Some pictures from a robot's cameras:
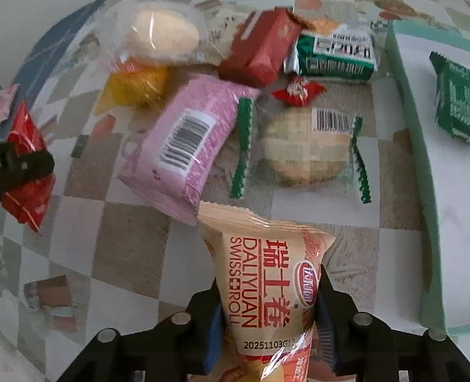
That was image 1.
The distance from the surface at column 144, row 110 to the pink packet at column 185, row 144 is 0.098 metres.
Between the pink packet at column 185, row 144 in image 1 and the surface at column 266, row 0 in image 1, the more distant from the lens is the surface at column 266, row 0 in image 1.
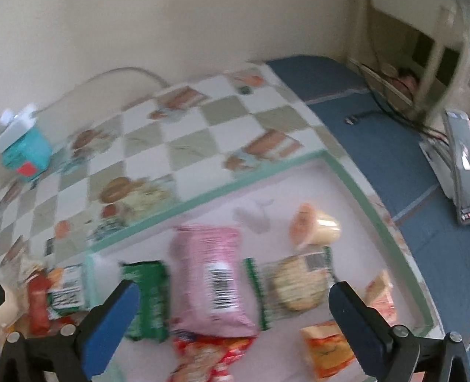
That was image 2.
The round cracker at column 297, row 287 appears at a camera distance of 0.170 metres.
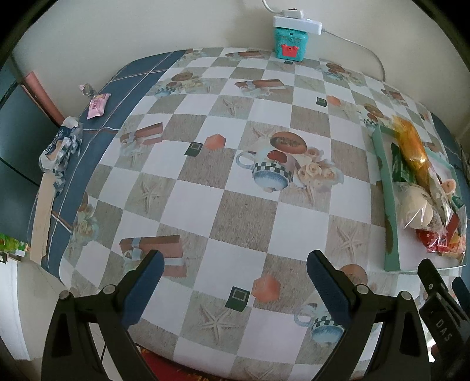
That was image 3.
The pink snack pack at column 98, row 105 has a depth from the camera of 0.297 metres.
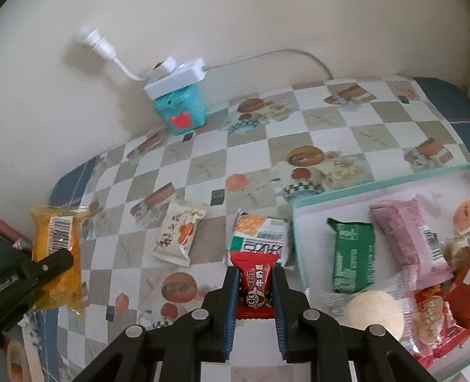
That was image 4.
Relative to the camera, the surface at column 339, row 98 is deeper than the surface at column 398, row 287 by 0.202 metres.
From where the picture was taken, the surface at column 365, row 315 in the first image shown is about 0.069 metres away.
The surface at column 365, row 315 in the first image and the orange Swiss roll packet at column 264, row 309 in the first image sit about 0.036 metres from each other.
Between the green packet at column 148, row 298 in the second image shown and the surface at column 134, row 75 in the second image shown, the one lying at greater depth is the surface at column 134, row 75 in the second image shown.
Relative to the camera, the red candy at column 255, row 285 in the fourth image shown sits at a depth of 0.107 metres.
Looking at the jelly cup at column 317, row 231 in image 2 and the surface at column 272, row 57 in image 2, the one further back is the surface at column 272, row 57 in image 2.
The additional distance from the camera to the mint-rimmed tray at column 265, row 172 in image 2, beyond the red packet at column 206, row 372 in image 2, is 0.113 metres.
